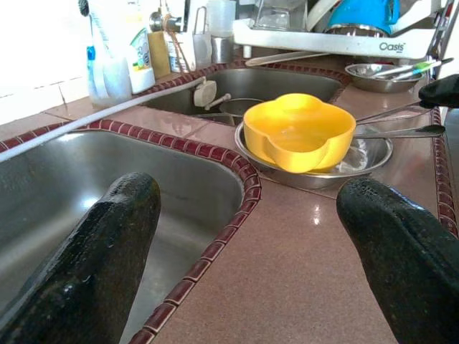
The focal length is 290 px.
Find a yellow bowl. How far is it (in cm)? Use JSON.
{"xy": [300, 132], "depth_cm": 33.5}
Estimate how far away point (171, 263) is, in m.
0.401
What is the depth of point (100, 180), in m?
0.459
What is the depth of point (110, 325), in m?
0.066
